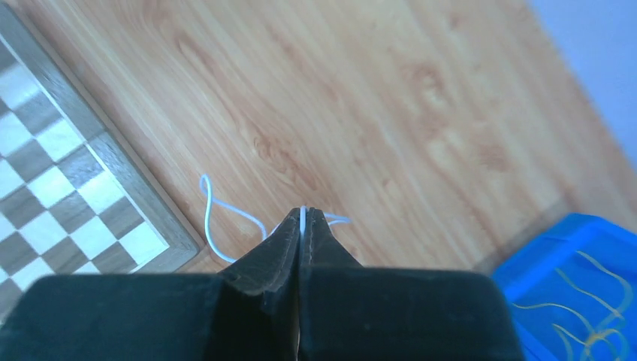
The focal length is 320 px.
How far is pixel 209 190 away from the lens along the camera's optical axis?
331 mm

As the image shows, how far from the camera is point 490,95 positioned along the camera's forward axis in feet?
1.203

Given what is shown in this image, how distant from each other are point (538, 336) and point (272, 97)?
15.94 inches

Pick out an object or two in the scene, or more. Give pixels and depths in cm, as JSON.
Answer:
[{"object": "blue bin", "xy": [571, 248], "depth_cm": 32.3}]

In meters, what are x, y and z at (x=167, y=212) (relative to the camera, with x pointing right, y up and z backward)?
(-0.139, -0.032, -0.304)

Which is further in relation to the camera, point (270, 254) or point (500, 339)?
point (270, 254)

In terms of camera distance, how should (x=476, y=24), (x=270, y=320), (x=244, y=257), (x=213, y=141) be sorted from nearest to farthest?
(x=270, y=320)
(x=244, y=257)
(x=213, y=141)
(x=476, y=24)

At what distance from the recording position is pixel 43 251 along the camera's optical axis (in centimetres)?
29.0

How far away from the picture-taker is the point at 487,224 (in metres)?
0.371

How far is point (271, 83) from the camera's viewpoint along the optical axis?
1.104 ft

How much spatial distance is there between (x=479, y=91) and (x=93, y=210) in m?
0.418

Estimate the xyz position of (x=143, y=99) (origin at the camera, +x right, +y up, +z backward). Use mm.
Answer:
(-172, 79, -321)

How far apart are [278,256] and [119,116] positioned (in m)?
0.307

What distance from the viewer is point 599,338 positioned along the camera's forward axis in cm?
35.9

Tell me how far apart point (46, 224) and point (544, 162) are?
528 mm

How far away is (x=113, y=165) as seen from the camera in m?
0.296

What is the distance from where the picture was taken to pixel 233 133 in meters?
0.333

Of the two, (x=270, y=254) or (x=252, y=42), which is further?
(x=252, y=42)
